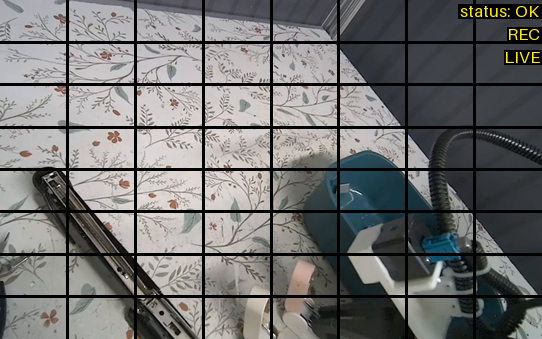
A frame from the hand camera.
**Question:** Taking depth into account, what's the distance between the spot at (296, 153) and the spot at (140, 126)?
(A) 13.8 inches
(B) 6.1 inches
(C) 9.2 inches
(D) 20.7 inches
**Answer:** C

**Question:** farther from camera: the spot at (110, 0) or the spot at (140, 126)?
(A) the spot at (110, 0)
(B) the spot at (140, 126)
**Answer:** A

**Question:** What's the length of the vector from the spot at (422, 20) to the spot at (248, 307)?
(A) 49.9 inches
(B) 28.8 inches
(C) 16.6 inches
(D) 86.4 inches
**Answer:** B

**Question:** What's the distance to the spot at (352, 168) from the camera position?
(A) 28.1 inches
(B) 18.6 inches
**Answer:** B

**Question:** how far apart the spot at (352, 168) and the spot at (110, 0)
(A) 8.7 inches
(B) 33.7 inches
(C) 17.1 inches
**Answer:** C

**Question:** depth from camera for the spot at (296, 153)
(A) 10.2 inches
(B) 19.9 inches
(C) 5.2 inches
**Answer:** B

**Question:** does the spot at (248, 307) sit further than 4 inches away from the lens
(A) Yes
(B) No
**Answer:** A

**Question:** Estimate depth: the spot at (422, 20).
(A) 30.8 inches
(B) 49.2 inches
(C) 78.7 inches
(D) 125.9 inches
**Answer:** A

